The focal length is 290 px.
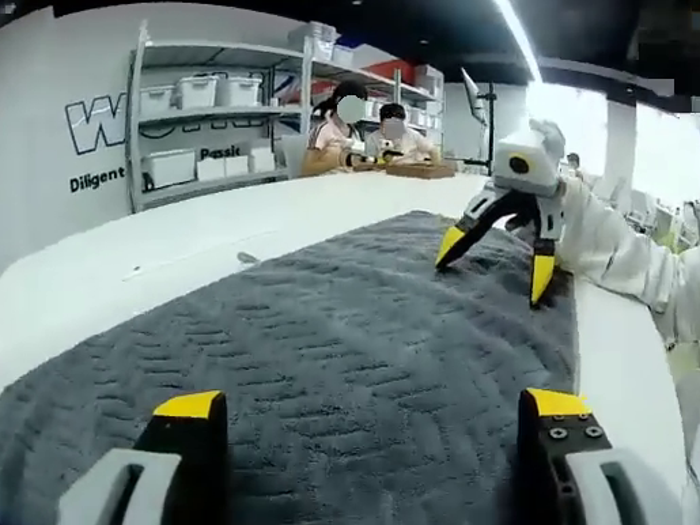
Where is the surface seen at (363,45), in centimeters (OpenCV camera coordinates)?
(14.1, -332.7, 349.1)

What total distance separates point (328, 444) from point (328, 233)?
1.148ft

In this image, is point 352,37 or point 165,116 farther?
point 352,37

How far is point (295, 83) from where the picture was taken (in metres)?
2.736

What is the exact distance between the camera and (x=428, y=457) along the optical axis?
0.362ft

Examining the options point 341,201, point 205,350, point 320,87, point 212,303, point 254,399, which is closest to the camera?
point 254,399

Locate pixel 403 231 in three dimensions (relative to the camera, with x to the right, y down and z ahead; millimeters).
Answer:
(82, -48, 443)

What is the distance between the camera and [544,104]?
3858mm

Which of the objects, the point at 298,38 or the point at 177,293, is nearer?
the point at 177,293

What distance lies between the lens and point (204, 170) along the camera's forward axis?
2005 millimetres

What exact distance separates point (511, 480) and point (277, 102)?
293.6cm

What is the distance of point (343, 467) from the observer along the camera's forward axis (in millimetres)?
108

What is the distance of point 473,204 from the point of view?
0.311 metres

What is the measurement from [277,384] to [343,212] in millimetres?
449

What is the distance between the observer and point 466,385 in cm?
15.3

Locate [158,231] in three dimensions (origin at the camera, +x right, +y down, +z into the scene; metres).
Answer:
(-0.398, -0.065, 0.497)

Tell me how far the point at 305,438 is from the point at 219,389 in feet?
0.212

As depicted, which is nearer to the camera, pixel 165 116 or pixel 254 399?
pixel 254 399

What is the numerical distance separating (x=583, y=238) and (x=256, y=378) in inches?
15.63

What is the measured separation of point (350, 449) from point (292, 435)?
0.030 metres

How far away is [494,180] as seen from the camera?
0.300 meters

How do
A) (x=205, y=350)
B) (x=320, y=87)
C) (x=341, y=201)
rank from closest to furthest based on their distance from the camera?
(x=205, y=350), (x=341, y=201), (x=320, y=87)

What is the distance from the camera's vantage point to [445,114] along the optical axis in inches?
198.24
